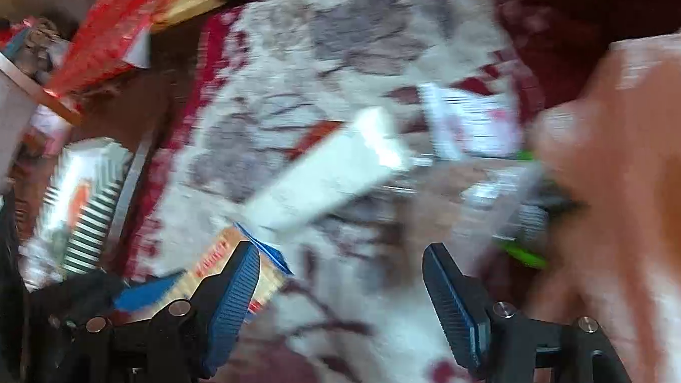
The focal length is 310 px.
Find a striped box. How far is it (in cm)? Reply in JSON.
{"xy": [89, 200], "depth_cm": 28.1}
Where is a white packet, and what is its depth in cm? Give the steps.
Location: (329, 171)
Endpoints: (306, 153), (336, 208)
Size in pixels = sqrt((336 - 306)**2 + (208 - 153)**2) = 63 px
Physical size ~ 4.3 cm
Depth = focal length * physical size / size in pixels = 310 * 4.3 / 63 = 21.2 cm
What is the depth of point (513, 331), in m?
0.062
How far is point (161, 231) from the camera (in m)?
0.277
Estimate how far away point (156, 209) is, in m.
0.295
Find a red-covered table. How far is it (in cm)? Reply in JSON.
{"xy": [118, 19], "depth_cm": 74.9}
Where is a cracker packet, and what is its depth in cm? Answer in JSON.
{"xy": [209, 261], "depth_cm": 17.6}
